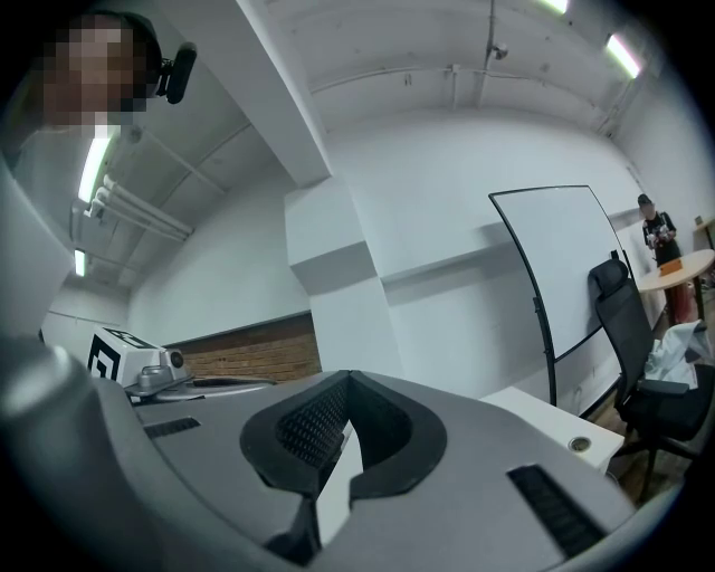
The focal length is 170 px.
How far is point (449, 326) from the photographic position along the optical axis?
867mm

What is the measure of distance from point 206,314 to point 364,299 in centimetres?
140.4

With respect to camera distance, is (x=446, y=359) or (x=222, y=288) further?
(x=222, y=288)

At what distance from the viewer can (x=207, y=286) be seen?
4.055 ft

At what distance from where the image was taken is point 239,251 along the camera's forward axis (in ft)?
3.974

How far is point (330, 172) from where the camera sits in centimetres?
87.4

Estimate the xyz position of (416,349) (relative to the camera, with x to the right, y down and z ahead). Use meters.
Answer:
(0.331, 0.360, 0.886)

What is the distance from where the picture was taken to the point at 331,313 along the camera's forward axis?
862mm

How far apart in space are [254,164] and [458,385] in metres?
2.535

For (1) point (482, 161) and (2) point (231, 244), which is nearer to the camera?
(1) point (482, 161)

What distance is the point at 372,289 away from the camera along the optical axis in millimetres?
841

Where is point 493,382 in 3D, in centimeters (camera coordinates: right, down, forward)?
(77.6, 55.7, 72.7)

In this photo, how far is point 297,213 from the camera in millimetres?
876

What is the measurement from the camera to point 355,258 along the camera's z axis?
0.794 m

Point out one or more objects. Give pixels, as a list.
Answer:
- desk [553, 420]

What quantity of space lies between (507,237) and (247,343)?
6.154ft

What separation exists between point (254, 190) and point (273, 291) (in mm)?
1121
